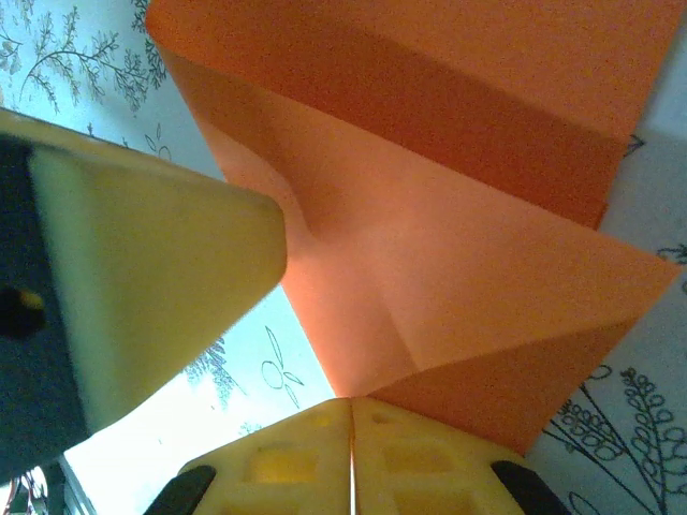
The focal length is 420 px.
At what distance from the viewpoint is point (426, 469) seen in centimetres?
7.1

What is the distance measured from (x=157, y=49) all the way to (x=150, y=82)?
1.9 cm

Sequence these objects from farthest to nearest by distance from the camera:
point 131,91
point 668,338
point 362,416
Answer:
point 131,91 → point 362,416 → point 668,338

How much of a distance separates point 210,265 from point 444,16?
53 millimetres

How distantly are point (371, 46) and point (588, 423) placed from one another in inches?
2.83

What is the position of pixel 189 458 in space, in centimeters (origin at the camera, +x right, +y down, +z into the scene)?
(-5.9, 7.6, 15.6)

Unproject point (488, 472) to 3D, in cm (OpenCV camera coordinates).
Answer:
(2.1, 3.1, 6.0)

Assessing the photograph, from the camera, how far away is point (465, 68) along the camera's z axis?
0.065 metres

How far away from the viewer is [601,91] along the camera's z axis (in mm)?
55

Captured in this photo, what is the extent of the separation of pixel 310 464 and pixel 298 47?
0.079 meters

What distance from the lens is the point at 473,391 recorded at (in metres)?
0.074

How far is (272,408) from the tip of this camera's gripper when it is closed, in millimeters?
33

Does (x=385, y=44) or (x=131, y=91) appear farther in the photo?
(x=131, y=91)

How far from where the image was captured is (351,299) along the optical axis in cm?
8.7

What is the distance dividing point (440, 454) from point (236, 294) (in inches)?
1.69

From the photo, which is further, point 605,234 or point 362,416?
point 362,416

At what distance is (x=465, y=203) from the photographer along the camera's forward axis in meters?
0.068

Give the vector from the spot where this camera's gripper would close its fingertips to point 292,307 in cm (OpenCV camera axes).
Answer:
(-1.4, -2.3, 1.0)

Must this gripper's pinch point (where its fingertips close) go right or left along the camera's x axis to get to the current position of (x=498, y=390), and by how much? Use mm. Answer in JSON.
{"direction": "right", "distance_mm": 25}

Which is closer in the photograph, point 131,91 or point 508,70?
point 508,70

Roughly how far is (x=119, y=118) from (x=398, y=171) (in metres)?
0.117

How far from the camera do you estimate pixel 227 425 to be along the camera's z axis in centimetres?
13.4

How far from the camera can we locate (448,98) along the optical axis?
0.222ft

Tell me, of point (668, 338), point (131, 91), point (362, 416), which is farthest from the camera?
point (131, 91)

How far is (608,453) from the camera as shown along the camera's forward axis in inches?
2.48

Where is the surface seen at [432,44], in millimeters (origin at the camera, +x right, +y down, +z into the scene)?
(14, -35, 68)

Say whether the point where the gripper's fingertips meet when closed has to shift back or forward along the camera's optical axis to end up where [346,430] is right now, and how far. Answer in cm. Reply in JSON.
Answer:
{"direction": "back", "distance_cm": 2.0}
